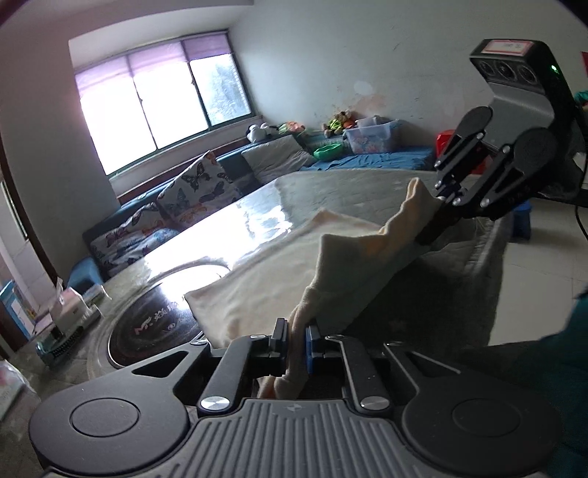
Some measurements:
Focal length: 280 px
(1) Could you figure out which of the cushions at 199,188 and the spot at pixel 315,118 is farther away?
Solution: the spot at pixel 315,118
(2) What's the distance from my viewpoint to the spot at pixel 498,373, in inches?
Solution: 5.9in
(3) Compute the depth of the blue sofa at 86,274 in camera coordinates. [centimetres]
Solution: 119.2cm
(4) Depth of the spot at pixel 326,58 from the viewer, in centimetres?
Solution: 206.2cm
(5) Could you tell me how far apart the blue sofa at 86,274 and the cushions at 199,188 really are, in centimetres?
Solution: 110.8cm
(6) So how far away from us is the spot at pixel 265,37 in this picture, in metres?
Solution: 2.313m
